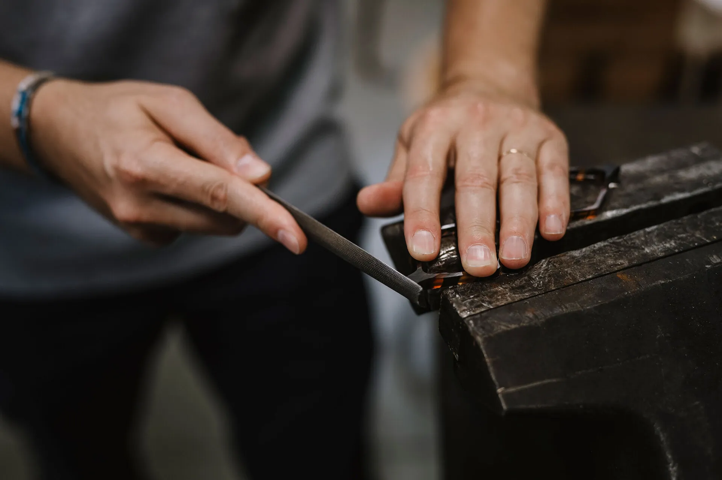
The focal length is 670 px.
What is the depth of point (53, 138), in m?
0.425
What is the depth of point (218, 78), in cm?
50.8
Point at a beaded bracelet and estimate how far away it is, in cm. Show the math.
Pixel: (25, 117)
Endpoints: (27, 76), (33, 172)
Span in the image = √((33 - 27)² + (172 - 76)²) = 96 px
Actual span ≈ 6.2 cm
Depth = focal length · actual span / span in the image = 670 · 6.2 / 96 = 43.3 cm
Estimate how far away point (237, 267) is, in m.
0.564
